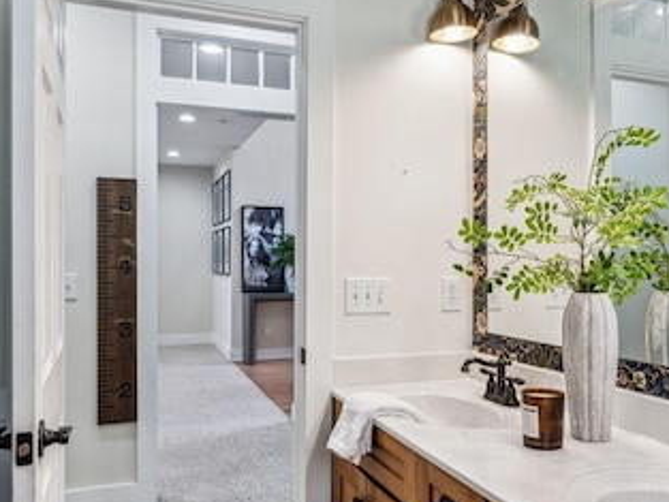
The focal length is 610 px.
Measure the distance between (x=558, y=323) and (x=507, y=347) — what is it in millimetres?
235

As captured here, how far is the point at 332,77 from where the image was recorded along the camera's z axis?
2.08m

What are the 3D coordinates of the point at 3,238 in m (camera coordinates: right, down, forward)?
(-0.88, -0.03, 1.71)

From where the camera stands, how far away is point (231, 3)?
78.8 inches

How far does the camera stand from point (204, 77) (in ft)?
12.3

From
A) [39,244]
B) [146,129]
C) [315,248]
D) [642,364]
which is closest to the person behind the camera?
[39,244]

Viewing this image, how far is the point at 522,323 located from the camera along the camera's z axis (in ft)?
6.50

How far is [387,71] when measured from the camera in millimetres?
2158

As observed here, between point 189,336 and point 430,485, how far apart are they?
321 inches

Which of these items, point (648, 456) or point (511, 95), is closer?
point (648, 456)

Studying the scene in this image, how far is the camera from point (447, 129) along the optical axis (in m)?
2.22

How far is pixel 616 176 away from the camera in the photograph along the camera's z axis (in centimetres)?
165

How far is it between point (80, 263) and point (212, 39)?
1.57 metres

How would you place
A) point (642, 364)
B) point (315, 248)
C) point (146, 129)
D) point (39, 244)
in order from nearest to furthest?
1. point (39, 244)
2. point (642, 364)
3. point (315, 248)
4. point (146, 129)

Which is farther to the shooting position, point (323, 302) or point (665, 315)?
point (323, 302)

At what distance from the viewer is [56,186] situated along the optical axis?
168 centimetres

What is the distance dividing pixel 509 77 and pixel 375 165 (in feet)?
1.80

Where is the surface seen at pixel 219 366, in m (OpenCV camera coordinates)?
(-1.34, 1.38, 7.27)

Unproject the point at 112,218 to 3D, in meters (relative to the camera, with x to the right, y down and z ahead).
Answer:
(-1.07, -0.15, 3.08)

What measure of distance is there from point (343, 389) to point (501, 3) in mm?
1420

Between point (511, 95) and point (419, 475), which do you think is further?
point (511, 95)

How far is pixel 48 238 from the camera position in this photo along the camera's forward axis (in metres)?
1.48

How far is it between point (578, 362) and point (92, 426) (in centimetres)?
244
